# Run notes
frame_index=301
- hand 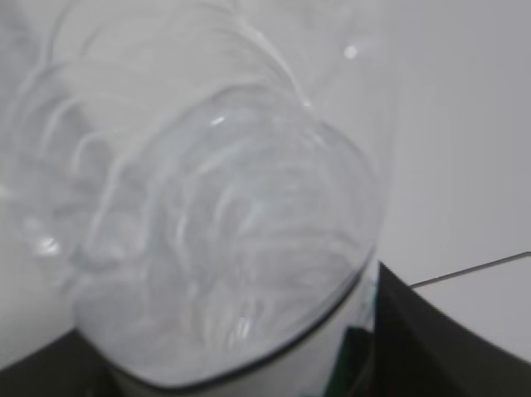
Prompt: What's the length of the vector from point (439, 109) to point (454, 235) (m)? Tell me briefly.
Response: About 0.102 meters, straight-line.

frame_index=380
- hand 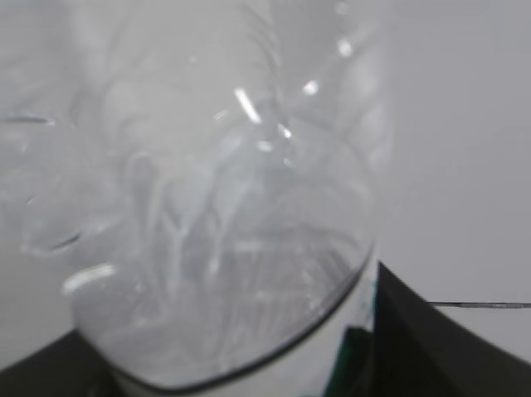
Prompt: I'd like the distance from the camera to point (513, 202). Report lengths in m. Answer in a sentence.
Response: It's 0.307 meters away.

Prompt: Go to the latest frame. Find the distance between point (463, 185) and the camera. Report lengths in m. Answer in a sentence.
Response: Point (463, 185) sits about 0.317 meters away.

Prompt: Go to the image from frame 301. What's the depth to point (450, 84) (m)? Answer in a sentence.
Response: I'd say 0.327 meters.

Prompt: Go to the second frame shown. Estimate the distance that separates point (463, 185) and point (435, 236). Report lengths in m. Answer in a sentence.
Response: They're about 0.046 meters apart.

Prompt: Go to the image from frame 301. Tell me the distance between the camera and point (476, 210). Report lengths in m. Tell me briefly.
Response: Roughly 0.322 meters.

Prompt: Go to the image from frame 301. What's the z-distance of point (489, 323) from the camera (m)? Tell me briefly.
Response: 0.325 meters, roughly.

